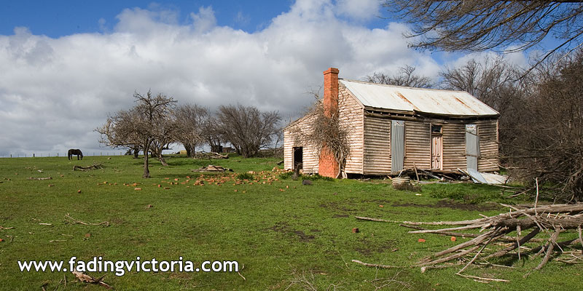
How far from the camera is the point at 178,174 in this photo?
23016 mm

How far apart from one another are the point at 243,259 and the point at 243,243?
0.92 m

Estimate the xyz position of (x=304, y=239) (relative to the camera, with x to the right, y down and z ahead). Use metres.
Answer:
(0.24, 1.68, 6.85)

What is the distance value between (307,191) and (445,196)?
192 inches

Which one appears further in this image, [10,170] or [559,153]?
[10,170]

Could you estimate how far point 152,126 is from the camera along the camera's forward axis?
19.1 m

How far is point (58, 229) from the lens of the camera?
7254mm

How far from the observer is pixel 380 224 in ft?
27.1

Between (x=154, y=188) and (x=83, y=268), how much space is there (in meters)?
10.0

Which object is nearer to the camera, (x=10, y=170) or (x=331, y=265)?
(x=331, y=265)

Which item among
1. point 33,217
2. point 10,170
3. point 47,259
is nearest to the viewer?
point 47,259

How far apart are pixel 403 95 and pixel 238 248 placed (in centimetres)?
2077

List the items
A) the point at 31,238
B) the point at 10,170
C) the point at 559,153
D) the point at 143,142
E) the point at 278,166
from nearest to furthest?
the point at 31,238 < the point at 559,153 < the point at 143,142 < the point at 10,170 < the point at 278,166

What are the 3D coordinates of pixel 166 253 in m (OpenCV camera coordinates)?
(-1.87, 1.62, 5.76)

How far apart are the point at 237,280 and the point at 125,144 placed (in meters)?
15.9

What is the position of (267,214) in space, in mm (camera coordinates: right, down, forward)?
(-577, 1676, 9383)

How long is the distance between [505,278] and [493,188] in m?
12.5

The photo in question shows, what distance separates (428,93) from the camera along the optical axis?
2661cm

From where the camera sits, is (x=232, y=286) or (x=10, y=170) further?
(x=10, y=170)

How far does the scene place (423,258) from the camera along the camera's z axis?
5.35 m

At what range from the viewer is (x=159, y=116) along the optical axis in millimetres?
20688

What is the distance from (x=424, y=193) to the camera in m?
14.2

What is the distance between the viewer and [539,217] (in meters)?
4.75
